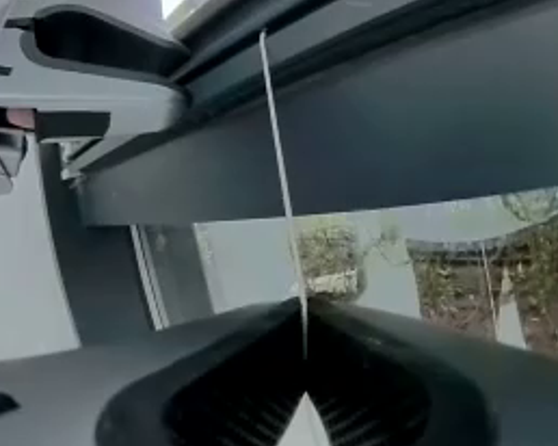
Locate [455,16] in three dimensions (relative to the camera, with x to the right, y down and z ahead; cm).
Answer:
(6.4, -7.2, 9.1)

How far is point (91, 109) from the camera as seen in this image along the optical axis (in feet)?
0.438

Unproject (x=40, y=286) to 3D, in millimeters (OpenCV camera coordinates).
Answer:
(-346, 108, 439)

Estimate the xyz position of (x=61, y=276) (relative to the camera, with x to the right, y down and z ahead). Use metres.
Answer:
(-0.309, 0.087, 0.440)

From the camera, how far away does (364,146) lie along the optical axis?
0.442 feet

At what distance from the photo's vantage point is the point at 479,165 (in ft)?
0.347

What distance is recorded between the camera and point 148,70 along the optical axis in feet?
0.586

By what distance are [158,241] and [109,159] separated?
231mm

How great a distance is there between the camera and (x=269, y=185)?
18.0 centimetres

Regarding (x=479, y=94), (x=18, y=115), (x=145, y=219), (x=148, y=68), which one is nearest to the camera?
(x=479, y=94)

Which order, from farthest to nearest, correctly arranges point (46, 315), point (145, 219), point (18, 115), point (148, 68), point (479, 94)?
point (46, 315), point (145, 219), point (148, 68), point (18, 115), point (479, 94)

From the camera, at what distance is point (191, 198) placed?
0.237 metres

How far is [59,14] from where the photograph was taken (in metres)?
0.139

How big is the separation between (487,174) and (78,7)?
222 mm

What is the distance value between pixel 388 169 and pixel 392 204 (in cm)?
1.5

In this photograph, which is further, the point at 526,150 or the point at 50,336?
the point at 50,336

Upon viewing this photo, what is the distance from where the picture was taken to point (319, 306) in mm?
109

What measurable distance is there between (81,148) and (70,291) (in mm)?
221

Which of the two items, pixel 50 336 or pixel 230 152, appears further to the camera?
pixel 50 336

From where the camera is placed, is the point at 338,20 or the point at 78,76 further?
the point at 78,76

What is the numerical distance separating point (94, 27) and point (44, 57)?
0.050 meters

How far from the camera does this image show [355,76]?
127 mm

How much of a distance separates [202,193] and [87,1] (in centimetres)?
14.4
